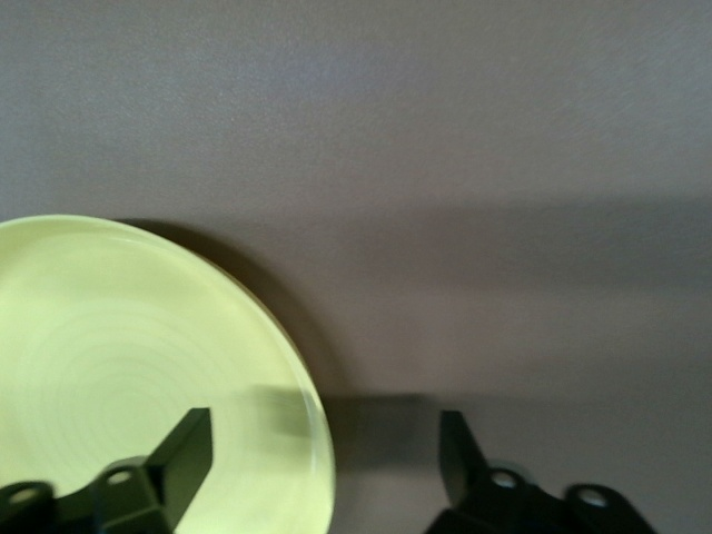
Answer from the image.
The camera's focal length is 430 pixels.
I want to know how far the spot at pixel column 184, row 51 is from the camera. Roughly is fine. Say it as you would aloud. Fifteen centimetres
Work out how far the spot at pixel column 140, row 97 is from the camera's viewpoint. Roughly is fine. Say it as you would aloud. Fifteen centimetres
I want the one farther from the camera, the spot at pixel column 126, row 450 or the spot at pixel column 532, row 248. The spot at pixel column 126, row 450
How much is the distance from the spot at pixel column 532, row 248 to the spot at pixel column 140, row 97? Roughly is fine. Say it as you would aloud. Fifteen centimetres
